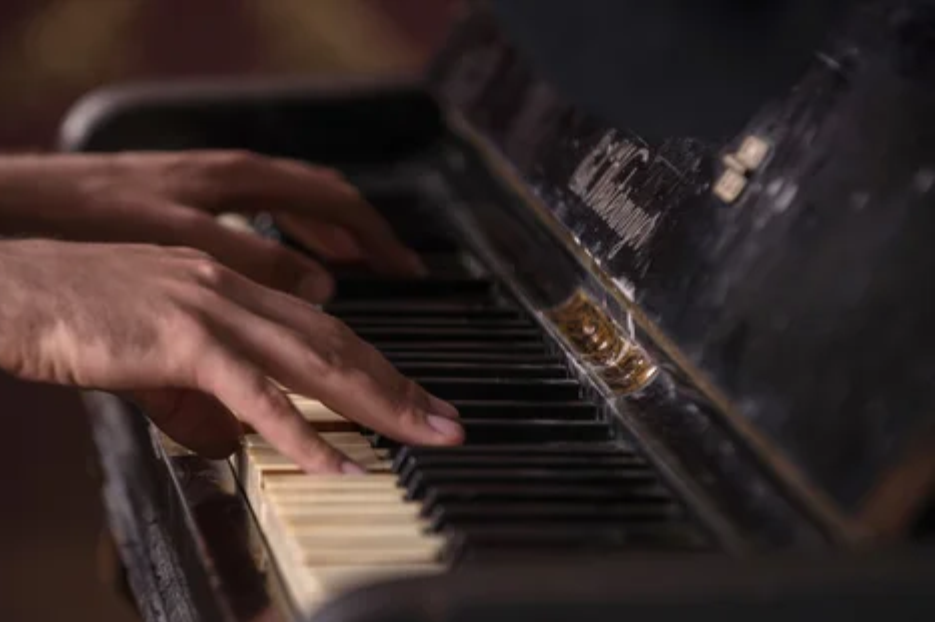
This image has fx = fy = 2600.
The real-world width of the black key at pixel (567, 539) is close to 0.009 m.
In the real world, the longest dimension of the black key at pixel (567, 539) is about 0.088 m.
